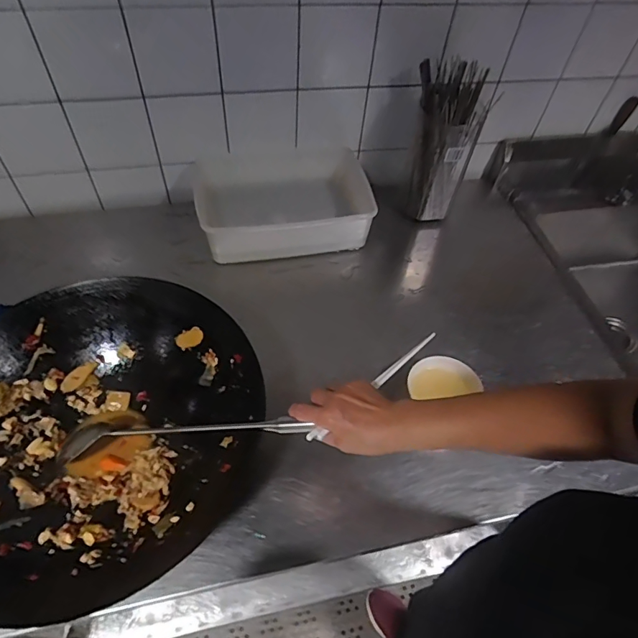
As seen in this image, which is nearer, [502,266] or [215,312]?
[215,312]

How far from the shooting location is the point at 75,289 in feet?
2.218

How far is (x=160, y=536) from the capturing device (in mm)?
533

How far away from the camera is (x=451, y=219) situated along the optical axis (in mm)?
929

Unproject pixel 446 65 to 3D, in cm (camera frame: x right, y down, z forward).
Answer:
(20.9, -41.7, 74.6)

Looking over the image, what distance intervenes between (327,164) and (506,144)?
13.61 inches

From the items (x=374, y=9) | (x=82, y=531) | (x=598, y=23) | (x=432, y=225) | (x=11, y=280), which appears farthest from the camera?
(x=432, y=225)

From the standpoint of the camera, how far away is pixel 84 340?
26.94 inches

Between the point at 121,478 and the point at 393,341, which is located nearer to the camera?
the point at 121,478

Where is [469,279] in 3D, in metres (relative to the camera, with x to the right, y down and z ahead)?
(0.283, -0.075, 0.856)

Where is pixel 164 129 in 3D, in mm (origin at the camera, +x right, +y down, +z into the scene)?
(-277, -340, 816)

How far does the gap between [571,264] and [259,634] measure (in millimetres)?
1098

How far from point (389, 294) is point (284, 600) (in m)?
0.702

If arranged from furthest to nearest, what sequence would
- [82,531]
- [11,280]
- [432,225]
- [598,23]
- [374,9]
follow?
[432,225] → [11,280] → [374,9] → [598,23] → [82,531]

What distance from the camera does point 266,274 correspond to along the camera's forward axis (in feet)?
2.854

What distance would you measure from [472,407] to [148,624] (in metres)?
0.885

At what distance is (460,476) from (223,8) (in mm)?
773

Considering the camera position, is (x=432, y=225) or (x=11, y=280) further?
(x=432, y=225)

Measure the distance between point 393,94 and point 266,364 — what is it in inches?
20.96

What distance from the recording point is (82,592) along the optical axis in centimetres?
46.6

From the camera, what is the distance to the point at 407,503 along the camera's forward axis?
63.2cm

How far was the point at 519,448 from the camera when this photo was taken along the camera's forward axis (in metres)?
0.439

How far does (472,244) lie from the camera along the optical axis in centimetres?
90.8
